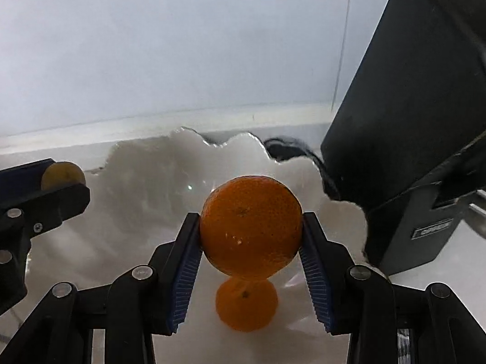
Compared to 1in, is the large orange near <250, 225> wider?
yep
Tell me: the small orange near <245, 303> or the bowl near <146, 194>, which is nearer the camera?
the small orange
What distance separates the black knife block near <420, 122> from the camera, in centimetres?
13.6cm
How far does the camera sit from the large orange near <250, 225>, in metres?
0.102m
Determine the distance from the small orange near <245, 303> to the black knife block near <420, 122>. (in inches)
6.4in
